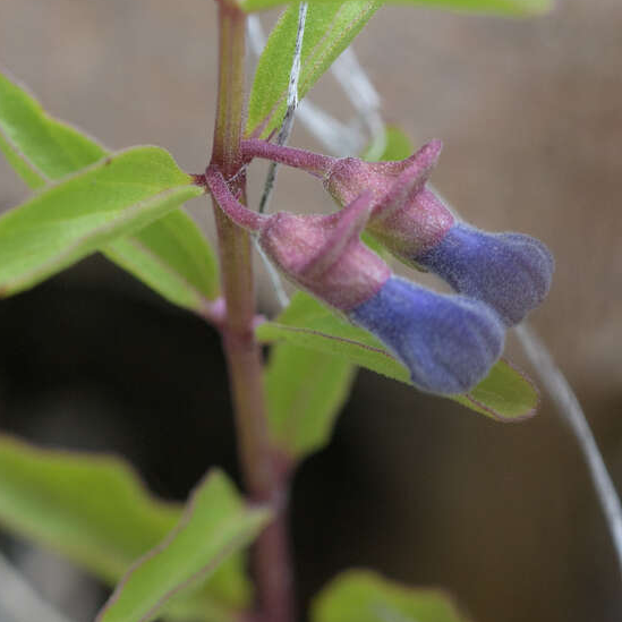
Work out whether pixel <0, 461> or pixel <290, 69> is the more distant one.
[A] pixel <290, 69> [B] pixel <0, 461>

[B]

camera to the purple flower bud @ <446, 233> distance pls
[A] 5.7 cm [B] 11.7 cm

[B]

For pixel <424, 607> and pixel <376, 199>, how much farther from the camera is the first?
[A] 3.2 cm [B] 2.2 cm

[A]

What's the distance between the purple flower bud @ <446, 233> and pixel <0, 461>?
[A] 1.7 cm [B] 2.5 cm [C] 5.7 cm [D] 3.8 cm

[C]

